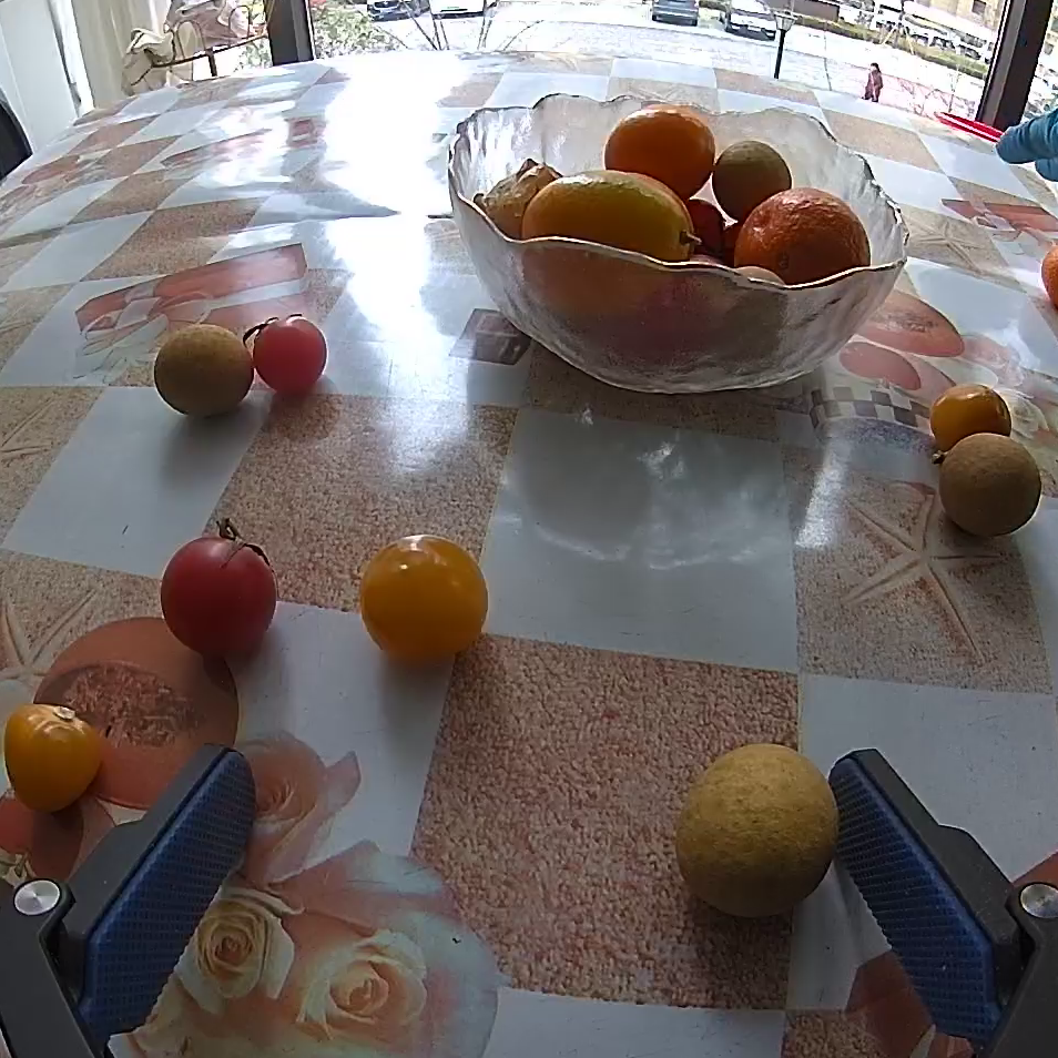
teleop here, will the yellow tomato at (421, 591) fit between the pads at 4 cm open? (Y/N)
Y.
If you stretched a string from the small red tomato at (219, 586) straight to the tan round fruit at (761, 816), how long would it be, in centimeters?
10.0 cm.
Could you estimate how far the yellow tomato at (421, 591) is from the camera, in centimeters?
11.6 cm.
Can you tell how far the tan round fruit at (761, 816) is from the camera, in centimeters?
8.9 cm.
